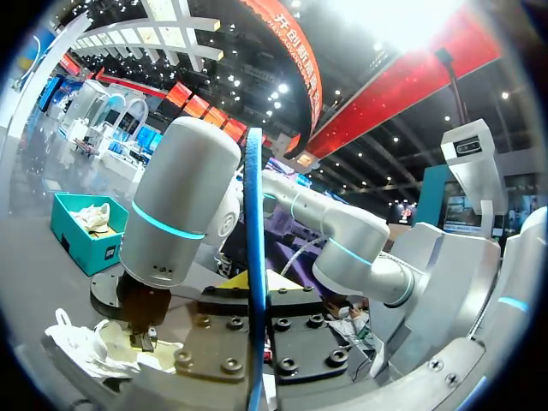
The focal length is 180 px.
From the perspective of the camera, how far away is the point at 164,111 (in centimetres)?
578.2

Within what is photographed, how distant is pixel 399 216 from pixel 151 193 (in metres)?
8.330

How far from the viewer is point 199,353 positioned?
4.7cm

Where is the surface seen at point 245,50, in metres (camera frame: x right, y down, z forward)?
(-0.625, -4.314, 3.650)

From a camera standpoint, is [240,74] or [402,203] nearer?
[240,74]

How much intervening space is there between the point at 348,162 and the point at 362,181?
1331 millimetres

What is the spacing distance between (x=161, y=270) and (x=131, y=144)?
6.143 meters

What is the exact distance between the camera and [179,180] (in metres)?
0.152

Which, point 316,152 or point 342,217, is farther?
point 316,152

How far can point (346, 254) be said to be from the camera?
33.1 cm

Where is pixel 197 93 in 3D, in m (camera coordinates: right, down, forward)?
(-2.896, -4.576, 6.044)

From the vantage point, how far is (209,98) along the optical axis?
243.48 inches

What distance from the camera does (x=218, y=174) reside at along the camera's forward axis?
17.5 centimetres

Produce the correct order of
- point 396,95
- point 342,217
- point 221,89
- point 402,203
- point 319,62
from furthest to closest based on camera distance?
point 402,203, point 221,89, point 319,62, point 396,95, point 342,217

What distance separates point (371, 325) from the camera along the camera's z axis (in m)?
0.393

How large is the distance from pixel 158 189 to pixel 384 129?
20.115 feet

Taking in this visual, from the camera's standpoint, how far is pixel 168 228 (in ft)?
0.504
